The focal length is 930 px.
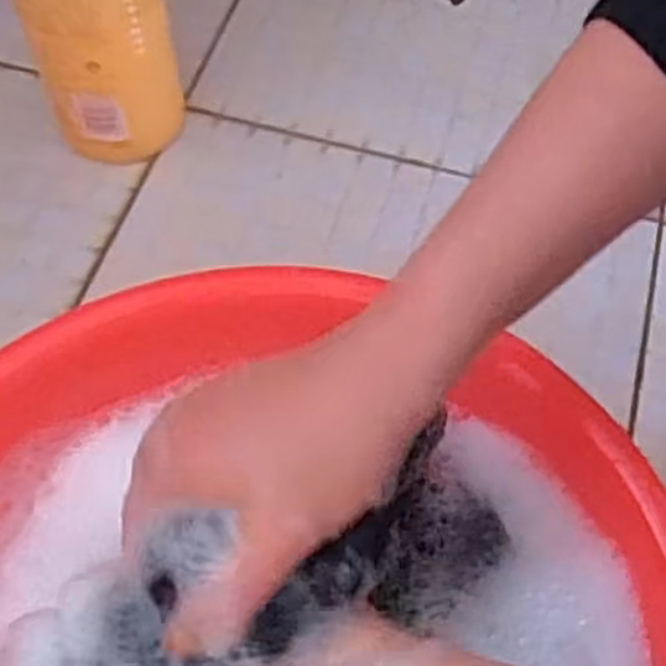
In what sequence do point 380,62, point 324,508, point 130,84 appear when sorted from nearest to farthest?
point 324,508 → point 130,84 → point 380,62

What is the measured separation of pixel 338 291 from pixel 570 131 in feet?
0.52

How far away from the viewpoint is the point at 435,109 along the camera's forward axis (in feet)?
2.08

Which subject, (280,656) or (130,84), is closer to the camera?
(280,656)

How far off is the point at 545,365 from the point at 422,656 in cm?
15.3

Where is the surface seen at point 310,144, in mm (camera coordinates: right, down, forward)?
(-13, -122, 613)

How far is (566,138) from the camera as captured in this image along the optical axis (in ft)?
0.97

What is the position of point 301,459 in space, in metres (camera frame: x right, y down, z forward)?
(-0.009, 0.040, 0.291)

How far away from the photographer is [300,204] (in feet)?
1.93

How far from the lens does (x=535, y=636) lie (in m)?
0.36

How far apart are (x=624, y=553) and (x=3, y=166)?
1.424 feet

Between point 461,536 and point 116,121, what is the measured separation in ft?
1.08

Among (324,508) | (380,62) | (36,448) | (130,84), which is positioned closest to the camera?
(324,508)

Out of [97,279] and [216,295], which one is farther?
[97,279]

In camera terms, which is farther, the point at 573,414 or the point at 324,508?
the point at 573,414

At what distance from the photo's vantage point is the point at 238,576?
28.0 cm

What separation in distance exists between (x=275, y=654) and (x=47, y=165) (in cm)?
39.6

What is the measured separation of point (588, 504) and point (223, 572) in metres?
0.18

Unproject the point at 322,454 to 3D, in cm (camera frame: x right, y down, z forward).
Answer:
(-0.3, 3.8, 29.1)

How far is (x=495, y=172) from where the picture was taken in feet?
1.01

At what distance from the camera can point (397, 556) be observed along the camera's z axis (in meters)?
0.39

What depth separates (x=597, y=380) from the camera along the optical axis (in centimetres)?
53.5

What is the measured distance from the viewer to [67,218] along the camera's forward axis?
22.74 inches
